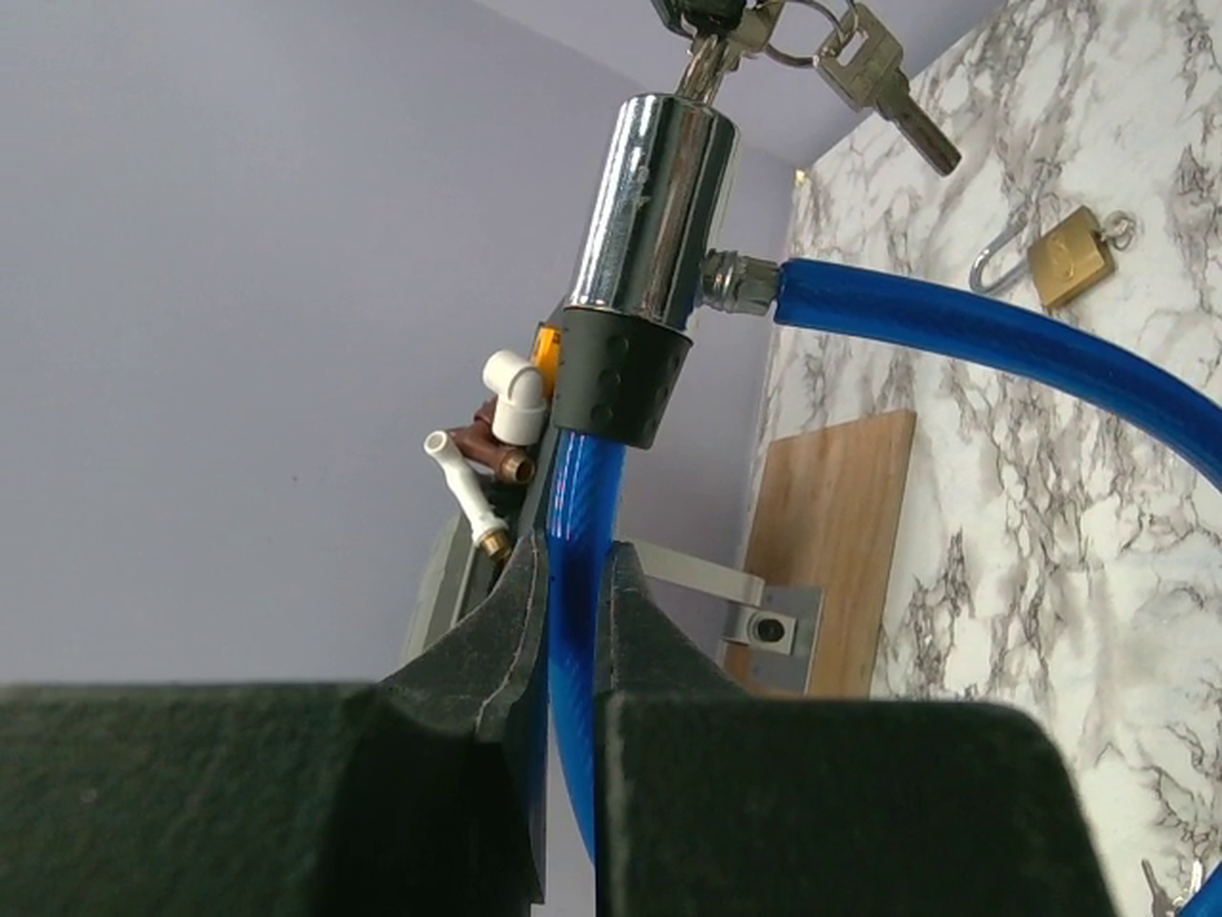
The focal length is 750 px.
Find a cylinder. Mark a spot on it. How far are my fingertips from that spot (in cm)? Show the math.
Where the fingertips would meet: pixel (584, 562), depth ≈ 14.9 cm
Cylinder: pixel (663, 186), depth ≈ 12.8 cm
Forward = object depth - fingertip depth = 12.8 - 14.9 = -2.1 cm
Right of the fingertips ≈ 1.4 cm
Down from the fingertips ≈ -6.7 cm
Straight-line distance = √(forward² + right² + down²) = √((-2.1)² + 1.4² + (-6.7)²) = 7.2 cm
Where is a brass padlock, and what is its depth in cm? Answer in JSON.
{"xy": [1072, 258], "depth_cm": 55.5}
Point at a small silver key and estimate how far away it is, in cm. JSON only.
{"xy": [871, 81], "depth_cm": 15.7}
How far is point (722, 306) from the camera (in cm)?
13.8
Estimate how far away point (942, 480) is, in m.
0.628
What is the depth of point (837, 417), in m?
0.794
